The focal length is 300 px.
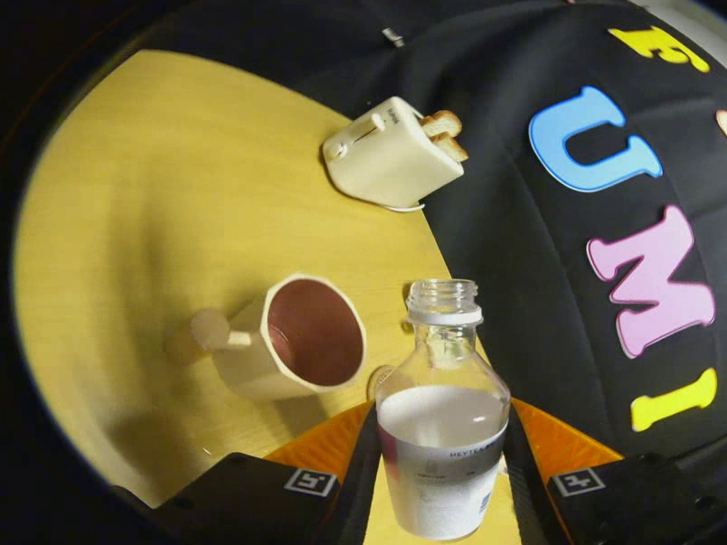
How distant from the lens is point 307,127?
50.0 centimetres

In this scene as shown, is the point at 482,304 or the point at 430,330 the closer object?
the point at 430,330

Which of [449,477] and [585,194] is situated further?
[585,194]

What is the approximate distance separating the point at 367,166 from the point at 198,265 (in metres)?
0.276

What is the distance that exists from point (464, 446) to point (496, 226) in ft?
2.143

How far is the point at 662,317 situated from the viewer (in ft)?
1.352

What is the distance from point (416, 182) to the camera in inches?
18.03

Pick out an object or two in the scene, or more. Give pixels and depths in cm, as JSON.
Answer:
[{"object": "bottle", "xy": [443, 417], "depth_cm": 9.5}]

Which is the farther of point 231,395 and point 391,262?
point 391,262

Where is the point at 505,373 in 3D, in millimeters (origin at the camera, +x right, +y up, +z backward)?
(343, -297, -644)

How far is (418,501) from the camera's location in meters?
0.098

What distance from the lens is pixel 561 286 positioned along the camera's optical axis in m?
0.561

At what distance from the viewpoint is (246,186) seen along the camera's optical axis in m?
0.309

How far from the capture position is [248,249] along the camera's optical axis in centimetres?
26.9

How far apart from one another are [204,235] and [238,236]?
0.037m

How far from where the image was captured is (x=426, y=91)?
2.386 ft

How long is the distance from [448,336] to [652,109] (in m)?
0.896

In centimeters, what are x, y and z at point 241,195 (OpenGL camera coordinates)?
(-13.8, 9.4, -29.7)
